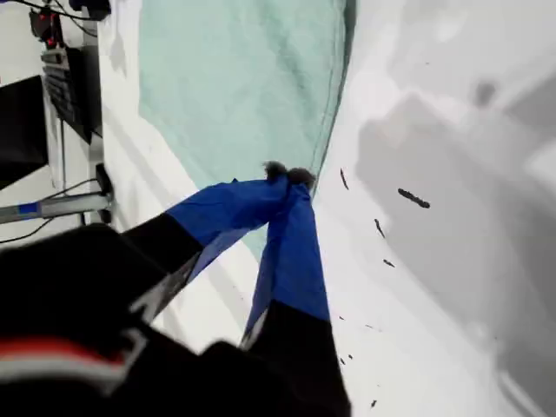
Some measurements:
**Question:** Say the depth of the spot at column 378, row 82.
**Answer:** 19.2 centimeters.

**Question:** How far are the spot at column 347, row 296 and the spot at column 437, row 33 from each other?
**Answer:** 14.0 centimeters.

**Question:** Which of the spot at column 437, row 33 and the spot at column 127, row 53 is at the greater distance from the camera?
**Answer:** The spot at column 127, row 53.

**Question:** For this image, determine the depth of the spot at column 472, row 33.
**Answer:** 15.3 centimeters.

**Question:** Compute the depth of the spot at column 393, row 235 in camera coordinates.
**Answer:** 20.3 centimeters.

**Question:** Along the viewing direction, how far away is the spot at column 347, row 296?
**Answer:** 23.8 centimeters.

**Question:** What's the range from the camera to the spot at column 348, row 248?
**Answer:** 23.0 centimeters.

